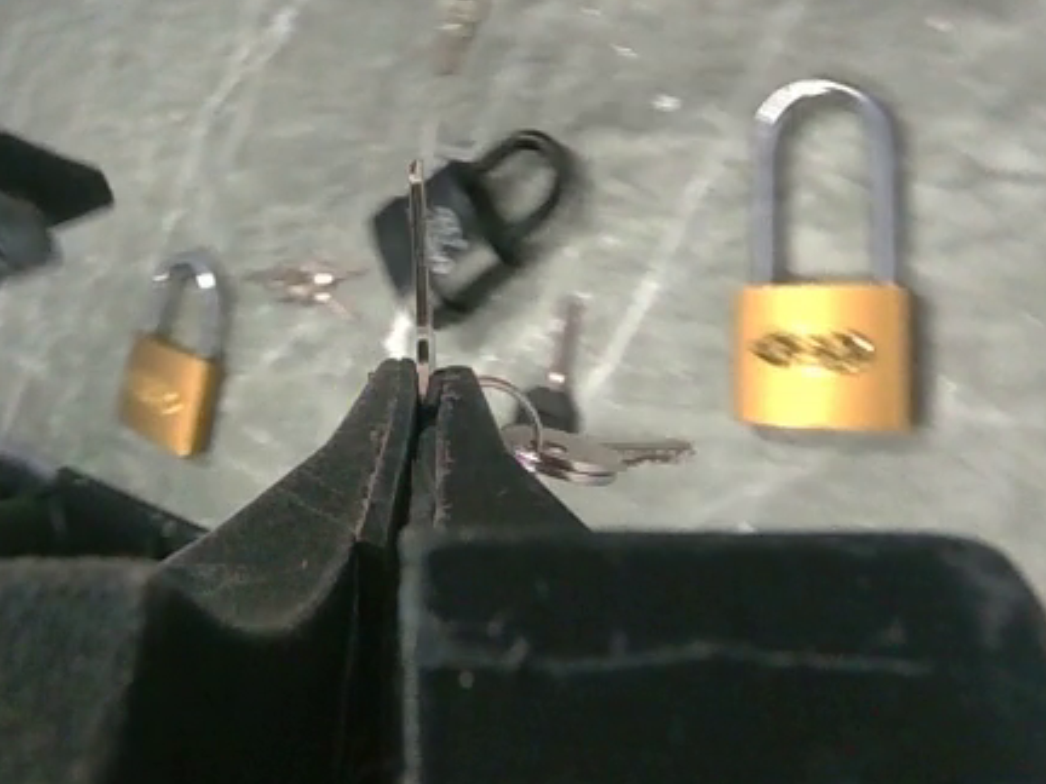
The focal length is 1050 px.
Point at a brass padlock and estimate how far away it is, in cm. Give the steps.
Location: (826, 330)
Edge pixels: (823, 81), (823, 429)
Size in pixels = 429 - 81 = 348 px
Real size ≈ 11.8 cm
Distance from the camera = focal length × real size / size in pixels = 1050 × 11.8 / 348 = 35.6 cm
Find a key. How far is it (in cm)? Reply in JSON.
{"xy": [548, 395], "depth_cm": 41.0}
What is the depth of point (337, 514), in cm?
8.9
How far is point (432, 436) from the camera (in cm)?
11.0
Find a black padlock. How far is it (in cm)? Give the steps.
Location: (478, 238)
Edge pixels: (438, 172), (524, 257)
Size in pixels = √((524 - 438)² + (257 - 172)²) = 121 px
Real size ≈ 5.0 cm
Distance from the camera = focal length × real size / size in pixels = 1050 × 5.0 / 121 = 43.4 cm
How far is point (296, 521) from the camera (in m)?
0.09
